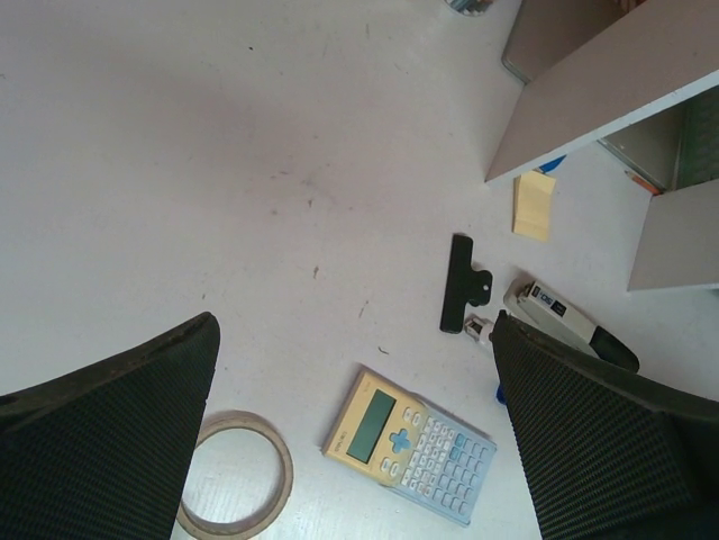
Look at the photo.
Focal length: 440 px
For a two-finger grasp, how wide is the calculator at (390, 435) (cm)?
8.0 centimetres
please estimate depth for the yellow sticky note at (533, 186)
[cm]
50.2 centimetres
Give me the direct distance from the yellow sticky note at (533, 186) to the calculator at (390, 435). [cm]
31.7 centimetres
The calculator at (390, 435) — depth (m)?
0.386 metres
